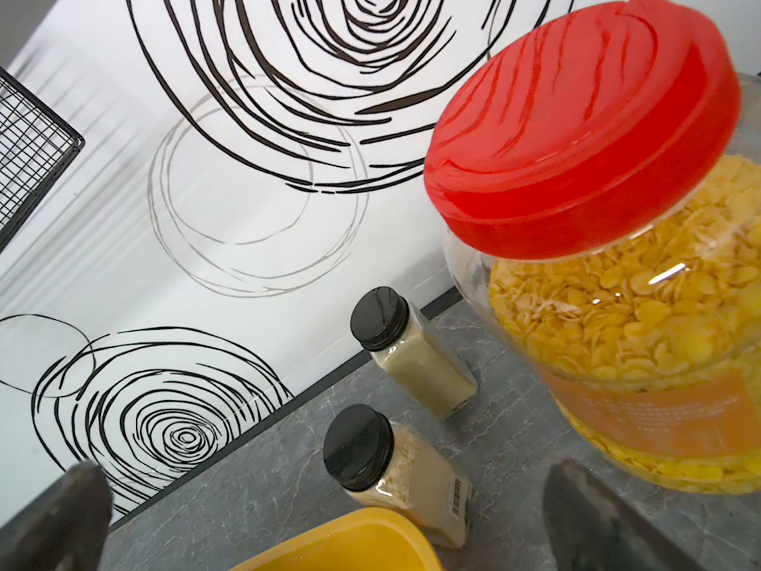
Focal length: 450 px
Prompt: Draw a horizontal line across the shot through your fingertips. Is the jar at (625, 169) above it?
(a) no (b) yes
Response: (b)

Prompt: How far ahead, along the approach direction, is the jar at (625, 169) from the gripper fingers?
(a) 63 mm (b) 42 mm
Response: (a)

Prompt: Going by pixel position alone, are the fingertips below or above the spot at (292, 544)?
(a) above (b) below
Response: (a)

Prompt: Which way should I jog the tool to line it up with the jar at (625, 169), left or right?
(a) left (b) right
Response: (b)

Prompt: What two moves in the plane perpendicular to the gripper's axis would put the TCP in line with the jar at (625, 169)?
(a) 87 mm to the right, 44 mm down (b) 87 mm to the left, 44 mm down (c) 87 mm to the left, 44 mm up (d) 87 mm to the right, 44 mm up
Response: (d)

